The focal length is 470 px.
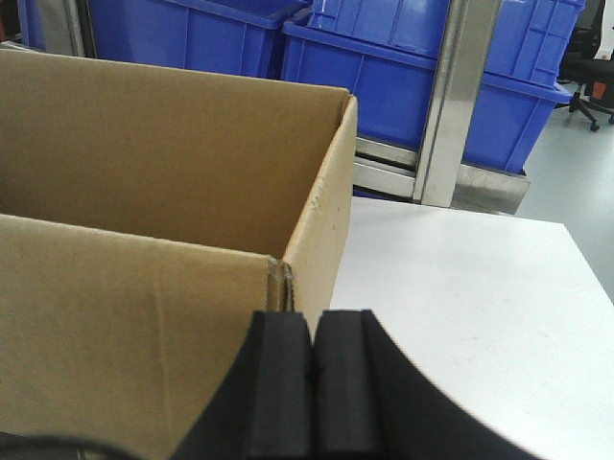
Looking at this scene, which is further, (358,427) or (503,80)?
(503,80)

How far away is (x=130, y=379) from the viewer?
219 millimetres

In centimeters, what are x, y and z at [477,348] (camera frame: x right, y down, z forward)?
(18.3, 14.5, 51.2)

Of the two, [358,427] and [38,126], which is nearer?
[358,427]

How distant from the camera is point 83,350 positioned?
8.53 inches

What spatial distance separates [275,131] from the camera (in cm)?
42.3

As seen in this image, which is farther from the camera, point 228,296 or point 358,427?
point 228,296

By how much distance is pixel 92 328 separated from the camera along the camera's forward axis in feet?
0.686

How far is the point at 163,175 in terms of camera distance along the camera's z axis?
1.536ft

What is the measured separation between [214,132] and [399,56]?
1.328 feet

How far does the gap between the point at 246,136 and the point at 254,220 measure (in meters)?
0.088

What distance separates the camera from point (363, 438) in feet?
0.236

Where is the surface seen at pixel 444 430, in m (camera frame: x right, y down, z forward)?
(0.019, 0.030, 0.067)

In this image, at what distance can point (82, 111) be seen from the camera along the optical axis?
1.467ft

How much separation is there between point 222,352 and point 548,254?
62.1cm

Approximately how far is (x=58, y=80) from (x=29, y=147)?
8.9 cm

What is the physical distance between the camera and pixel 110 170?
0.476 meters

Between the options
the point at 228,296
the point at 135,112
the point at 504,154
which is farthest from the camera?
the point at 504,154

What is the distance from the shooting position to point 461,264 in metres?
0.649

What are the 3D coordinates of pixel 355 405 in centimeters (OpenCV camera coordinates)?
(0.8, 3.2, 7.8)

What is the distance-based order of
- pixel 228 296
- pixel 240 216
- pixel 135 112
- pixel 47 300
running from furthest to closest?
pixel 240 216
pixel 135 112
pixel 47 300
pixel 228 296

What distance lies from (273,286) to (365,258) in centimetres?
47.4

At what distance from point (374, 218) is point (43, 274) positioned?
584 mm
